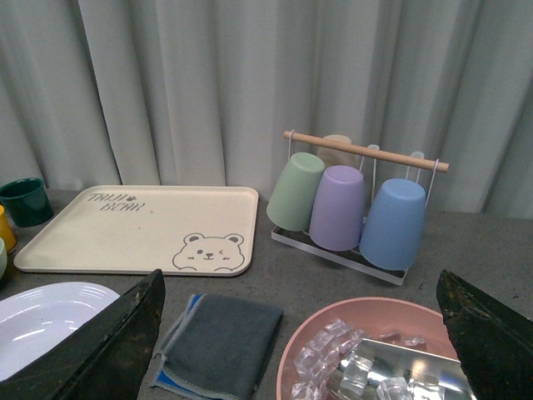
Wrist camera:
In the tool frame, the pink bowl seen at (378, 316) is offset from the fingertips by 0.11 meters right, 0.20 meters down and 0.16 meters forward.
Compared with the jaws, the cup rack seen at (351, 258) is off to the right.
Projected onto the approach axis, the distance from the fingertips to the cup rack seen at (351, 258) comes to 0.33 meters.
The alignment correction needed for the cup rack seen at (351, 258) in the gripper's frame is 0.12 meters right and 0.26 meters down.
